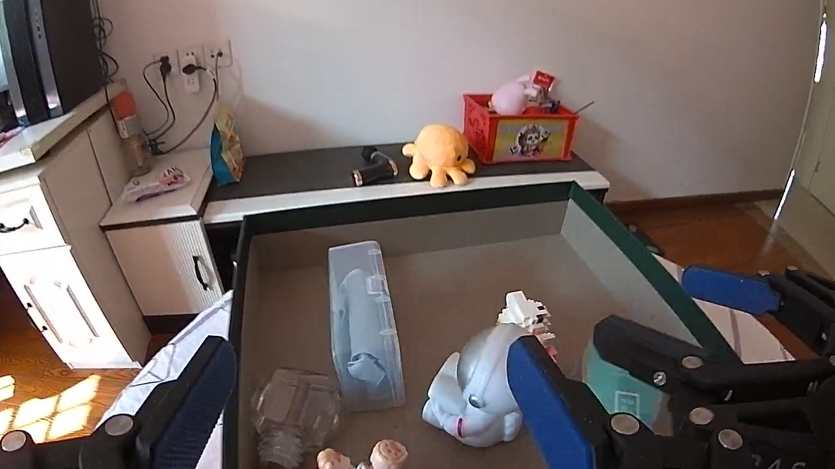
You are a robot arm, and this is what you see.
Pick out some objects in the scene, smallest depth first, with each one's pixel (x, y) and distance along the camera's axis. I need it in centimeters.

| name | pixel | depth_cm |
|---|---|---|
| white plastic toy | [471, 399] | 17.2 |
| white plastic toy | [532, 315] | 21.8 |
| plush doll | [441, 151] | 106.8 |
| red toy box | [536, 134] | 116.6 |

